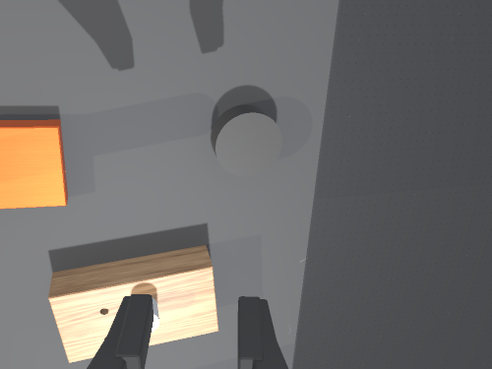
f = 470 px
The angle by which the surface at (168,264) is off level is 90°.
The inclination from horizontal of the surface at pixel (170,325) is 0°.
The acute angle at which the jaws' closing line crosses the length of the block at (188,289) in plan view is 5°.
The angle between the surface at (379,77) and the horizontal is 0°.
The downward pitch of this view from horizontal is 59°.
